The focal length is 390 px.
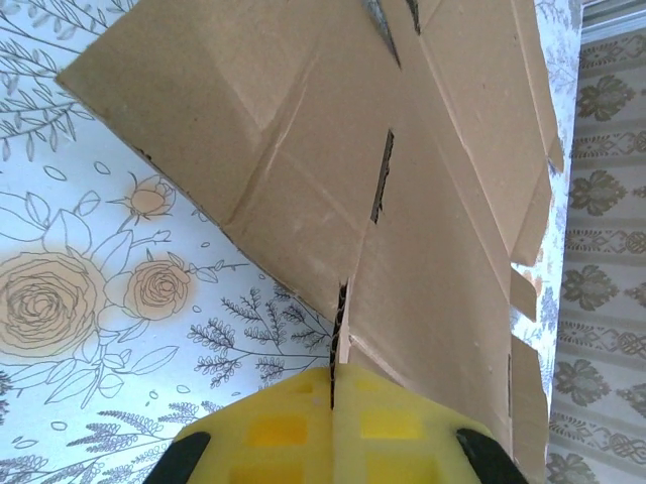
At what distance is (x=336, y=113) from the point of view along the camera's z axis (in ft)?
0.711

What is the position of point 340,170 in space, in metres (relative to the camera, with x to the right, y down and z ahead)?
(0.008, -0.040, 0.219)

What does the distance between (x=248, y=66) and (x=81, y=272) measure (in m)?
0.111

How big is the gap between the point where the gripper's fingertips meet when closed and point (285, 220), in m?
0.108

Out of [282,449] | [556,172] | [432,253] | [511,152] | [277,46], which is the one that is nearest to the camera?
[282,449]

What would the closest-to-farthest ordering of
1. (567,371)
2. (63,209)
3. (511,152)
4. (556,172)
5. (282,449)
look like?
(282,449) → (63,209) → (511,152) → (556,172) → (567,371)

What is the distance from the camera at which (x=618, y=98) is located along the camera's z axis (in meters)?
0.567

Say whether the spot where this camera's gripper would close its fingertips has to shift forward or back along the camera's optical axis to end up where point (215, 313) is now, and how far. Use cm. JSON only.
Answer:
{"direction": "forward", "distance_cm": 9.4}

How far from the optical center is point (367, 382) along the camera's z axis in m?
0.081

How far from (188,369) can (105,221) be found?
0.076m

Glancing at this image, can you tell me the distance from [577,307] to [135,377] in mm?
616

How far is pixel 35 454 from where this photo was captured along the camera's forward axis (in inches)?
5.59

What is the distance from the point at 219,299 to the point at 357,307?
0.246 feet

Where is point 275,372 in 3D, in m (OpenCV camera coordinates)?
(-0.028, 0.071, 0.215)

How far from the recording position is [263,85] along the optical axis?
0.181 metres

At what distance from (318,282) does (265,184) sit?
57 mm

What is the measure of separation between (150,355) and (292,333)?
0.254 ft

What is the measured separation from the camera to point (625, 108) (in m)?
0.560

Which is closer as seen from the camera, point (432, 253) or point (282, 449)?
point (282, 449)

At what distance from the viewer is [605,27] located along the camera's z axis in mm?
571

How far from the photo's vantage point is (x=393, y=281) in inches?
9.61

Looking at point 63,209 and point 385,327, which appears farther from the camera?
point 385,327

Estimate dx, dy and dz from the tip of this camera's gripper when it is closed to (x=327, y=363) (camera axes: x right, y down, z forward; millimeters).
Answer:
(-1, 40, 148)

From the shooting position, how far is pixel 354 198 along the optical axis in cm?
22.5

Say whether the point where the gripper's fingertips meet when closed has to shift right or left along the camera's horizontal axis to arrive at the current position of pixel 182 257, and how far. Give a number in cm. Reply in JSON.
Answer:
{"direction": "left", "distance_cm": 6.6}

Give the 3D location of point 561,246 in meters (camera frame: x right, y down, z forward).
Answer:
(0.327, 0.005, 0.543)

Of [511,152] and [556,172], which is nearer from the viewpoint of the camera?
[511,152]
